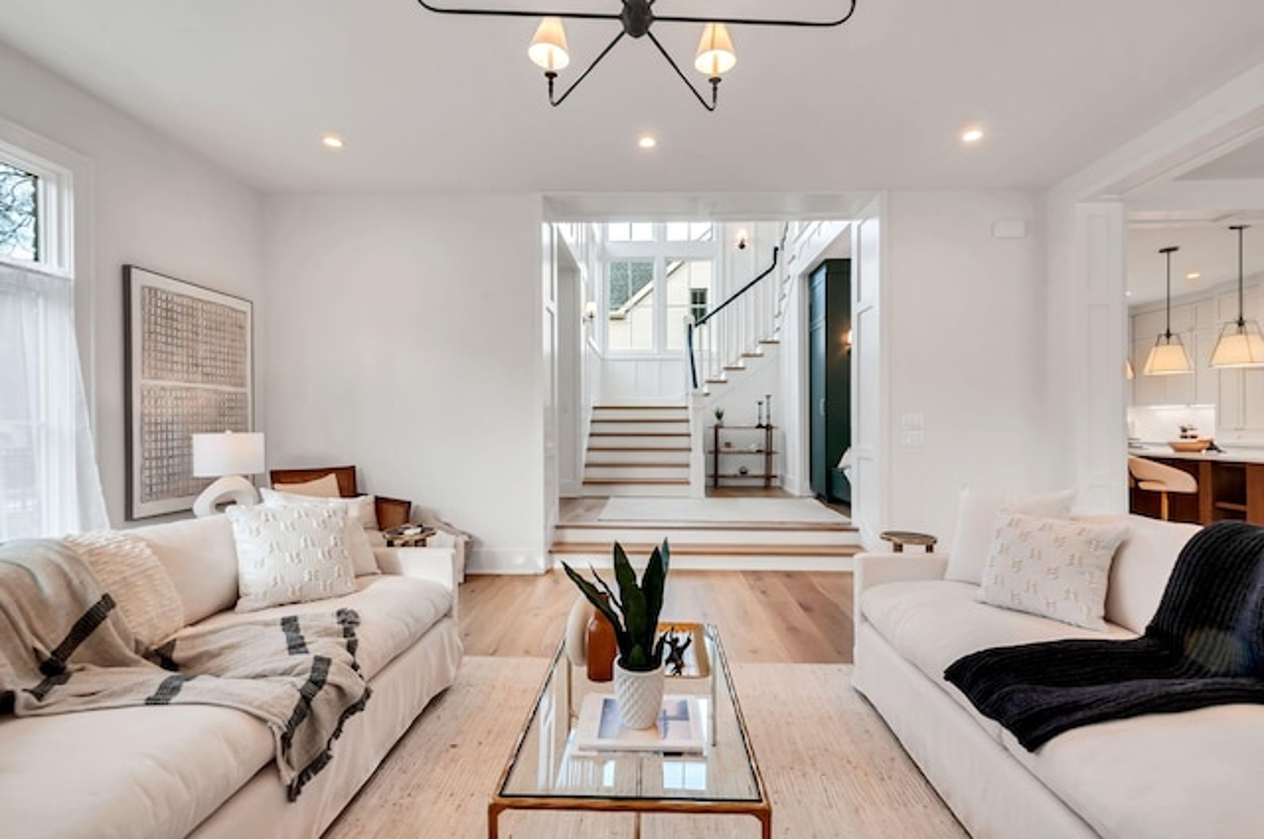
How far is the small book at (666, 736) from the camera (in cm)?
156.8
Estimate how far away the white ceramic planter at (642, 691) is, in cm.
157.4
